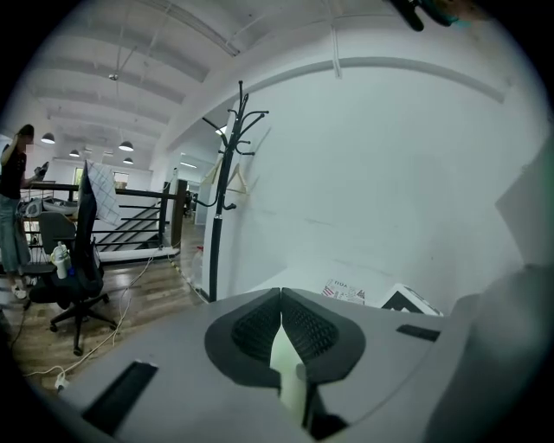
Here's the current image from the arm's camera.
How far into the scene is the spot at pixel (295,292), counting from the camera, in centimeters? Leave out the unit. 9.8
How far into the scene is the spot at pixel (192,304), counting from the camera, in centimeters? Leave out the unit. 105.7
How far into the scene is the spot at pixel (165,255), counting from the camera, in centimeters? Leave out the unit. 163.8
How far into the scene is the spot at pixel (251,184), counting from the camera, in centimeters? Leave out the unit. 85.2
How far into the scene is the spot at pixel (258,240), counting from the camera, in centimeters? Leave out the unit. 80.8
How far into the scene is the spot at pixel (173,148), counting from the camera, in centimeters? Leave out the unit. 248.5
